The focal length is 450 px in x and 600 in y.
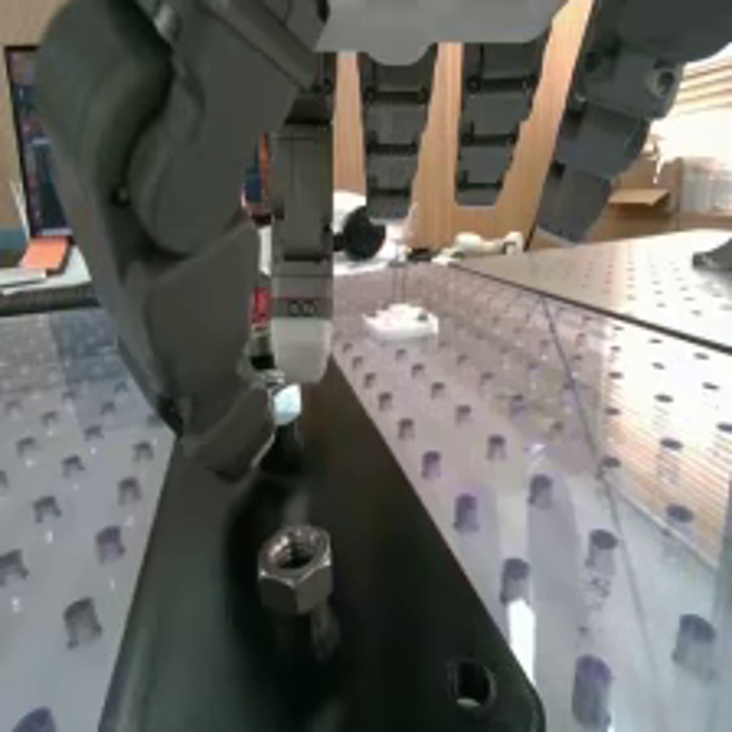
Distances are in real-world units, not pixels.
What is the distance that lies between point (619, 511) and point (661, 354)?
0.126 m

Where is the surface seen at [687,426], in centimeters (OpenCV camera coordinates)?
(11.2, 1.6, 15.6)

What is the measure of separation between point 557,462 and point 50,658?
139 mm

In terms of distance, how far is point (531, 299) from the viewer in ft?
1.108

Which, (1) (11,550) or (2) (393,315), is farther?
(2) (393,315)

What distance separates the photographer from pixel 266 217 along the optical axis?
1.050m

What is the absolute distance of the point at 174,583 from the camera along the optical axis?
0.317ft

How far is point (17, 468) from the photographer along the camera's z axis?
16.6 cm

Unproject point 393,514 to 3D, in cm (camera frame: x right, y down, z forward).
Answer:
(0.6, 2.9, 11.3)

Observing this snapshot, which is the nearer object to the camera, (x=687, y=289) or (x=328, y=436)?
(x=328, y=436)

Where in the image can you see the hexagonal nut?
[295,563]

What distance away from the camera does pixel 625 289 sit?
346 millimetres

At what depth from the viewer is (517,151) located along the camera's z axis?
2909 millimetres

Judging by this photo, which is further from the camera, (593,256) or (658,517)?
(593,256)

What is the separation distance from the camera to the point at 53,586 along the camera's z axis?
113 millimetres

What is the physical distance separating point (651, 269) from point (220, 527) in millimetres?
431

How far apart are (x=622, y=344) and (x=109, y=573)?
9.37 inches

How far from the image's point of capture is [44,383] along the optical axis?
0.248 m
